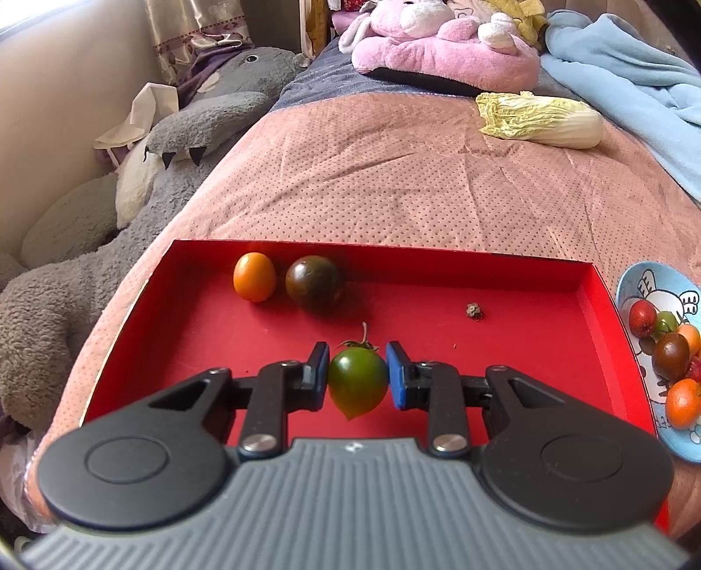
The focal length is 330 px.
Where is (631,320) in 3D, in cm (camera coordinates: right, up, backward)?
(23.7, -4.3, -20.2)

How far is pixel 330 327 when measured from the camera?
20.9 centimetres

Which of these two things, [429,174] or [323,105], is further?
[323,105]

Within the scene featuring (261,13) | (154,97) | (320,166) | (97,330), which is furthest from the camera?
(261,13)

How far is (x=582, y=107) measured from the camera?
351 millimetres

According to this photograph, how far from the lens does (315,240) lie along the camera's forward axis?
0.26 m

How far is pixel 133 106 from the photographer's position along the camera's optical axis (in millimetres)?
732

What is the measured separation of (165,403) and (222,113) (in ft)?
2.55

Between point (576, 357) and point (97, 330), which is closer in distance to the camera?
point (576, 357)

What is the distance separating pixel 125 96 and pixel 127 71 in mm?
108

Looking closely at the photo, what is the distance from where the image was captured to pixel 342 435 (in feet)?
0.54

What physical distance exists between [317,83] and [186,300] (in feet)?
1.82

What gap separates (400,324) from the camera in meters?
0.21

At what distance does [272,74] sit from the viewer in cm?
96.6

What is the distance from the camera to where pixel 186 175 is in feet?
2.14

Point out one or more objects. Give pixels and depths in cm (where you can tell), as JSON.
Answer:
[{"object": "red tray", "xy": [504, 351], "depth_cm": 19.7}, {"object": "pink dotted bedspread", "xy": [394, 176], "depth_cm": 32.6}, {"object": "blue blanket", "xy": [635, 88]}, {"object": "dark tomato", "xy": [314, 282], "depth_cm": 19.9}, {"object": "orange fruit", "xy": [253, 277], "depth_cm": 20.5}, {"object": "small crumb", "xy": [474, 311], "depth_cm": 21.4}]

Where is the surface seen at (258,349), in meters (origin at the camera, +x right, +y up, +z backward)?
(-0.062, -0.051, -0.197)

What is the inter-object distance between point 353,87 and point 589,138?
0.41m
